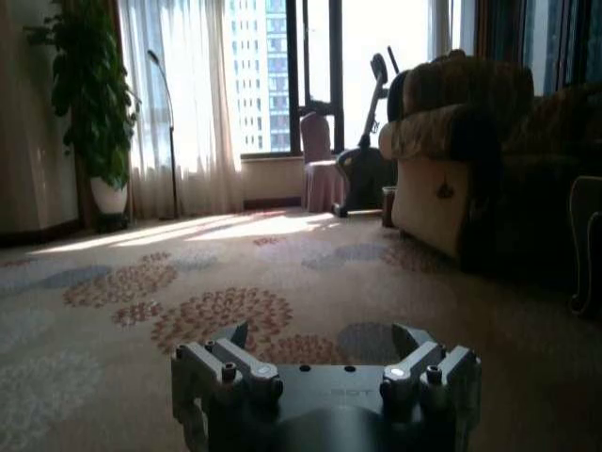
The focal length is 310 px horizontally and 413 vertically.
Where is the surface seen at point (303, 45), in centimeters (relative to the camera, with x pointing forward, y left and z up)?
(395.3, 2.2, 176.4)

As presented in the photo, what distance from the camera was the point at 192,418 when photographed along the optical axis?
159mm

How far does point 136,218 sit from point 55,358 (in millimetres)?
2820

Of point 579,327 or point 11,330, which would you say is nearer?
point 579,327

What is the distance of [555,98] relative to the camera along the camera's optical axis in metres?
1.876

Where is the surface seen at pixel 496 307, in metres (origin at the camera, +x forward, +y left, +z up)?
(1.290, -0.813, -0.255)

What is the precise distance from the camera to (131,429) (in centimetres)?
77.9

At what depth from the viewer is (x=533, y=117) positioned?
2006 mm

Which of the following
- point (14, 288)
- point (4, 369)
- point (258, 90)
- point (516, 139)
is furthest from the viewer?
point (258, 90)

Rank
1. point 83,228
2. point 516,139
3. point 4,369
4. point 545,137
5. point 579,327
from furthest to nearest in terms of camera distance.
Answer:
point 83,228 → point 516,139 → point 545,137 → point 579,327 → point 4,369

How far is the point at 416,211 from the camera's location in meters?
2.079

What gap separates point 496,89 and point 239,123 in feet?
9.227

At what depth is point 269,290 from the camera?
1.544 metres

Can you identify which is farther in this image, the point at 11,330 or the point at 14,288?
the point at 14,288

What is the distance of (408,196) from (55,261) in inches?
100.27

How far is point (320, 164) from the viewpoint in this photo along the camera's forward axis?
11.567 ft

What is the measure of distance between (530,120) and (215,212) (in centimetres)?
314.8

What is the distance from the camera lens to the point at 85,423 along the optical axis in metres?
0.807

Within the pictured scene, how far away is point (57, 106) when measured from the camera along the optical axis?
8.961 ft

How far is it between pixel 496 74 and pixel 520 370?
1896mm

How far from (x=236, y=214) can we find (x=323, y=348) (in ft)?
9.055

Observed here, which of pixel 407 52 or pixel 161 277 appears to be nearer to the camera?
pixel 161 277

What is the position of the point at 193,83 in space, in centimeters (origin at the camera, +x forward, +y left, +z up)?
(363.0, 133.1, 128.5)
